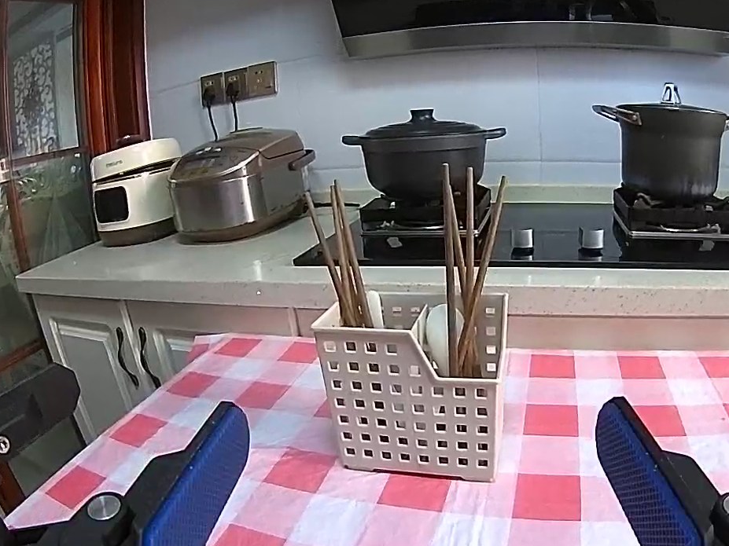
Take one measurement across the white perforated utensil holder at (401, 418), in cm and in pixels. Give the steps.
True span ~ 14.5 cm
Opposite edges: (324, 381), (502, 388)
Span in the image = sqrt((502 - 324)**2 + (388 - 381)**2) = 178 px
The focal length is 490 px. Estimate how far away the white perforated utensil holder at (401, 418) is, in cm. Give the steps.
Distance from the camera = focal length * true span / span in the image = 490 * 14.5 / 178 = 39.9 cm
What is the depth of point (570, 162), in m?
1.093
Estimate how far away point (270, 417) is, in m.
0.507
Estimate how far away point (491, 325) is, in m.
0.423
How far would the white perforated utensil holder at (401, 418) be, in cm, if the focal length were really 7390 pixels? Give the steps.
Distance from the camera = focal length * true span / span in the image = 7390 * 14.5 / 178 = 602.0 cm
